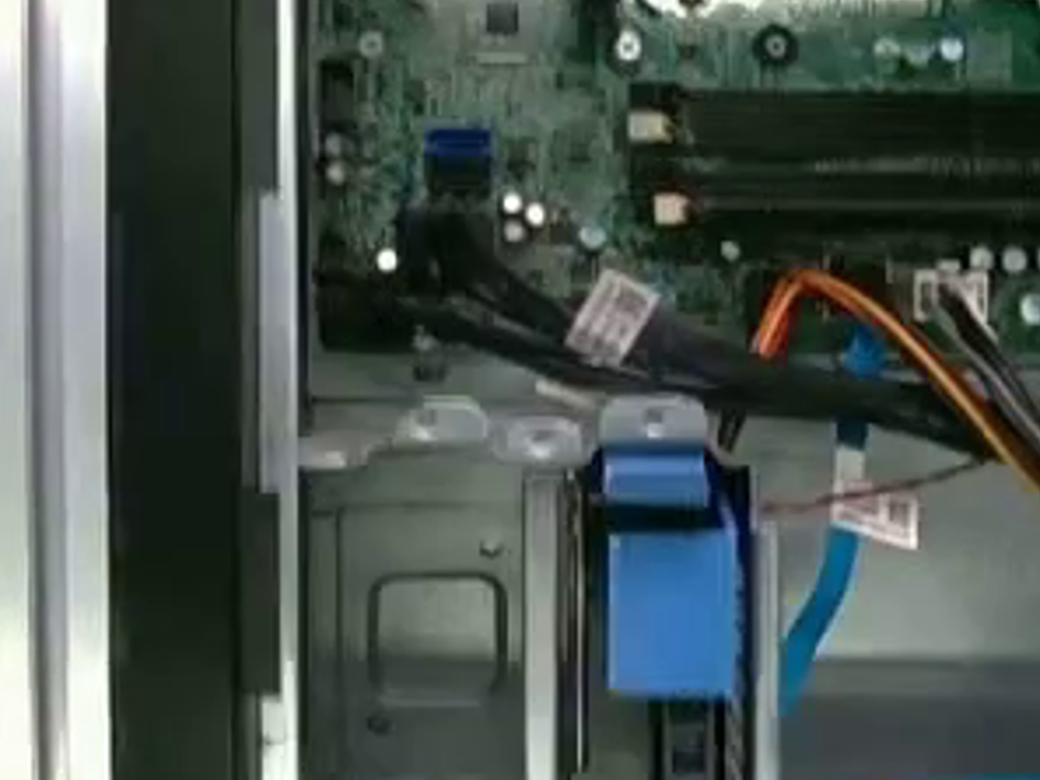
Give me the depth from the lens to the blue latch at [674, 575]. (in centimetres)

It's roughly 22.3 cm from the lens.

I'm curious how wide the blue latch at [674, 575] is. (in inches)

Just about 0.8 in.

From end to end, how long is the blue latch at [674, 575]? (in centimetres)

Approximately 4.0 cm.

